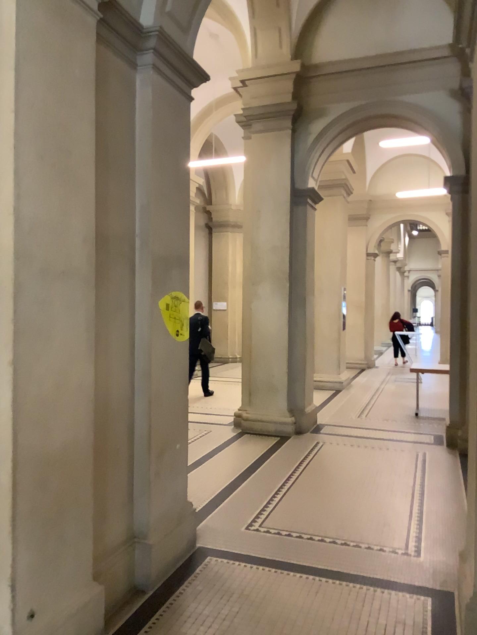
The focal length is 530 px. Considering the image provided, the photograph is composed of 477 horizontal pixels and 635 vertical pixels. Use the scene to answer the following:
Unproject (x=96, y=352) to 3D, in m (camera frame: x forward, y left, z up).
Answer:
(2.70, 0.72, -0.21)

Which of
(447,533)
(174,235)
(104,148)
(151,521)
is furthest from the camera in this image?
(447,533)

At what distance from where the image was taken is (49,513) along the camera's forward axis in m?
2.26

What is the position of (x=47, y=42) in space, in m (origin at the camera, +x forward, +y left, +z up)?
(2.22, 0.80, 1.13)

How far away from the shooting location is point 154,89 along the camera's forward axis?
3.14m

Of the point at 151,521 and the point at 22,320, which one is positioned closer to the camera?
the point at 22,320

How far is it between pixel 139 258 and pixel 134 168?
0.52 meters

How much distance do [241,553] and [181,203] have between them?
7.67ft

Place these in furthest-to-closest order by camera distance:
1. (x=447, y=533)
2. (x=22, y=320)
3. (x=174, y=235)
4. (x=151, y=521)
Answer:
1. (x=447, y=533)
2. (x=174, y=235)
3. (x=151, y=521)
4. (x=22, y=320)

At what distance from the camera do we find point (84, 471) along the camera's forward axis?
252cm

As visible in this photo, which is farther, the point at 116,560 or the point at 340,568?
the point at 340,568

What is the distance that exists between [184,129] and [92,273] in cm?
133

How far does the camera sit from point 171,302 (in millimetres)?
3348

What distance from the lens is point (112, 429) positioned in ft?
9.57

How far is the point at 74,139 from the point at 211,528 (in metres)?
2.85

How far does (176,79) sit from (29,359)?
2087 mm

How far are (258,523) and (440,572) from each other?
1300mm

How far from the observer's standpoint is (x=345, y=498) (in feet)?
14.5

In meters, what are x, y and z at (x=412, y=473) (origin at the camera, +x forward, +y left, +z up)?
(4.95, -1.64, -1.54)

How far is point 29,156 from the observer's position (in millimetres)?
2121

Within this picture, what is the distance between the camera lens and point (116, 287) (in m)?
2.93

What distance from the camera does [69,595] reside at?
7.75 ft
